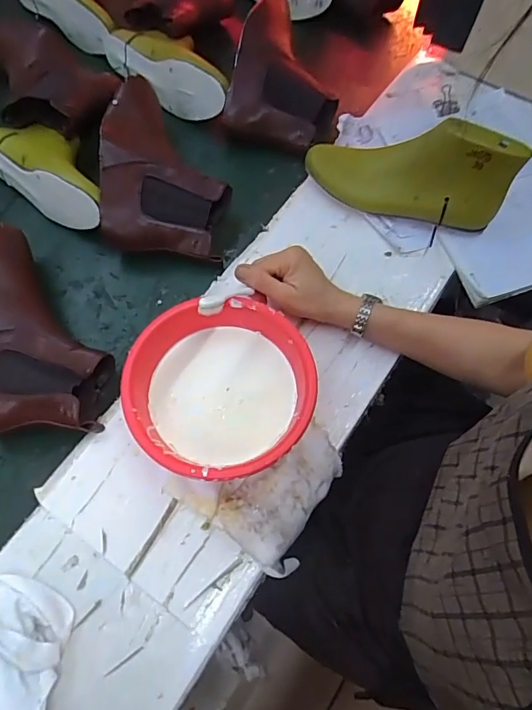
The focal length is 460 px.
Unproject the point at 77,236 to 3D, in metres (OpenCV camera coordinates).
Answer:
(-0.269, -0.168, 0.656)

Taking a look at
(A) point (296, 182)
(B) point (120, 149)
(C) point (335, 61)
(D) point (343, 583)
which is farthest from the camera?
(C) point (335, 61)

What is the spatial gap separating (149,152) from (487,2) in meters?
0.51

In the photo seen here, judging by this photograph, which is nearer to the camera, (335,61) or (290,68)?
(290,68)

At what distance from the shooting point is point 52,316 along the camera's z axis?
22.82 inches

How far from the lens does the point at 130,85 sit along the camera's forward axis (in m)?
0.66

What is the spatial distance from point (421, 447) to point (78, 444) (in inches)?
15.50

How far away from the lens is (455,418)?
1.812 feet

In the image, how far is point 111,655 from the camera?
0.43 m

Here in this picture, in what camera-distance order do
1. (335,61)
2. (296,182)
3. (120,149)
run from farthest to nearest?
(335,61), (296,182), (120,149)

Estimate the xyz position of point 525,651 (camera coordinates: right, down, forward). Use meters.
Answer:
(0.119, 0.136, 0.207)

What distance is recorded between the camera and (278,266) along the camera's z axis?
517 millimetres

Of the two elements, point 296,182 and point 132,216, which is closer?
point 132,216

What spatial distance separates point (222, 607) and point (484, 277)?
0.50 meters

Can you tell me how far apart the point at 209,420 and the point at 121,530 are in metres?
0.15

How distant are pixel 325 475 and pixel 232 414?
12.2 cm

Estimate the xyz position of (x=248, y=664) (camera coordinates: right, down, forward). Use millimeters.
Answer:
(-31, 531, 768)

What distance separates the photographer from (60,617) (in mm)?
427

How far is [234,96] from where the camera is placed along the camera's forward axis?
686 mm

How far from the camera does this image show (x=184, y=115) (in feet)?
2.43

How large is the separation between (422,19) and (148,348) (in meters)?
0.68

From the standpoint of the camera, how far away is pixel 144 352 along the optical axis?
483mm

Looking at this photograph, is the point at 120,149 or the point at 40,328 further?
the point at 120,149
